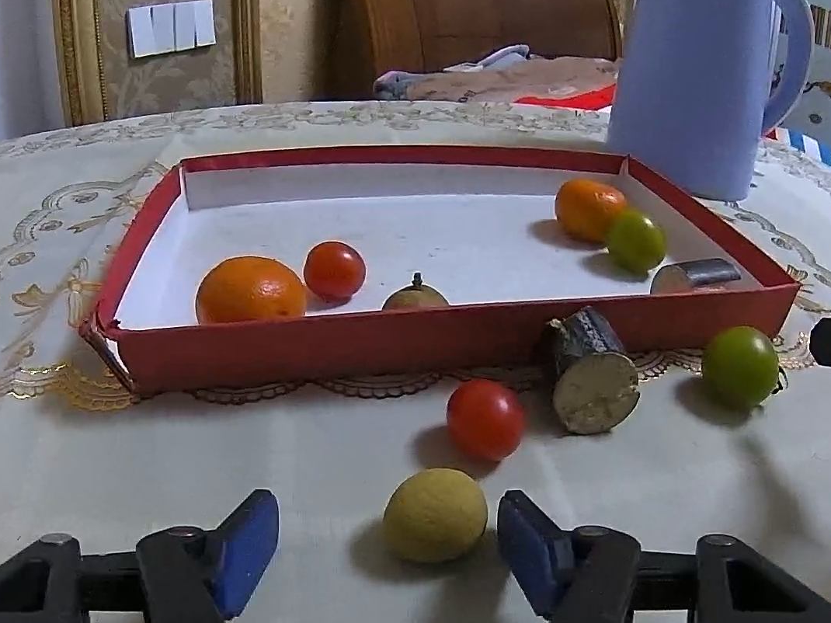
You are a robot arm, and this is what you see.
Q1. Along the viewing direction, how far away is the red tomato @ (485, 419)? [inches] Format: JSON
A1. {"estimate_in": 7.2}

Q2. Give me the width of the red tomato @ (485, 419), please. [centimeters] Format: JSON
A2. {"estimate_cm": 2.6}

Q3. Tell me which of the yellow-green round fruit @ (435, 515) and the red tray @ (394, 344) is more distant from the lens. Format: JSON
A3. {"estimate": "red tray"}

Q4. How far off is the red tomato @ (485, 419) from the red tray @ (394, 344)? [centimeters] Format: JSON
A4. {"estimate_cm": 4.7}

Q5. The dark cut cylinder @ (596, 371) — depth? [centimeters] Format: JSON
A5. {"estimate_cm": 19.3}

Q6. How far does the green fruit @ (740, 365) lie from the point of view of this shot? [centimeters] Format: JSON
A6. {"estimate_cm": 20.4}

